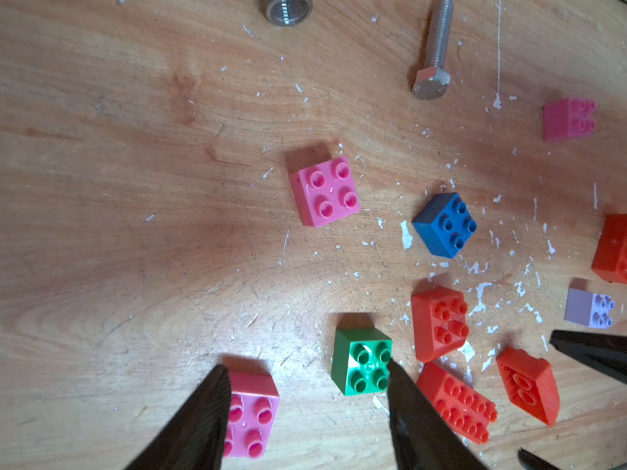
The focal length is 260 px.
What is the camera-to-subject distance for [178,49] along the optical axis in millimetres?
132

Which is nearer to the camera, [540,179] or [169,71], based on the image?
[169,71]

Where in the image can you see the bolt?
[431, 53]

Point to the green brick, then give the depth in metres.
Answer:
(363, 362), 0.162 metres

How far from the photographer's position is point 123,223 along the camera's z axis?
0.127 metres

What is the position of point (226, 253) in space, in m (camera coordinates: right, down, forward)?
(-0.049, 0.010, 0.148)

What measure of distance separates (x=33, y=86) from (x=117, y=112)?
0.032 meters

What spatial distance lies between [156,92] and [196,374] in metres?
0.142

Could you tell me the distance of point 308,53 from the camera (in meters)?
0.159

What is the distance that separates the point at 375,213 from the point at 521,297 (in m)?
0.178

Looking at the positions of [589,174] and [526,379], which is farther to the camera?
[589,174]

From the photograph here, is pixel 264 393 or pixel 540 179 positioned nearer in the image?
pixel 264 393

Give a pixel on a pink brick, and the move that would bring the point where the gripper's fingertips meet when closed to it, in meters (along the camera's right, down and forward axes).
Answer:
(249,411), offset (-0.030, 0.039, 0.043)

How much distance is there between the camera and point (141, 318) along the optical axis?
0.437 ft

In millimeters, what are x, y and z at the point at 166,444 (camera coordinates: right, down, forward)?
(-35, 46, 62)

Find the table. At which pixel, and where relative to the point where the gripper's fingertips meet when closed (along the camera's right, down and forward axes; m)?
(87, 203), offset (-0.105, -0.062, 0.025)

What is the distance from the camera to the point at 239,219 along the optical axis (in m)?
0.149

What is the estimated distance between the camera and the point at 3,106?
107 millimetres

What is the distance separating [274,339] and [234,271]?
1.87 inches

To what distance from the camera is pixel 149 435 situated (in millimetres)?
138

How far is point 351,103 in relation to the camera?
6.80 inches
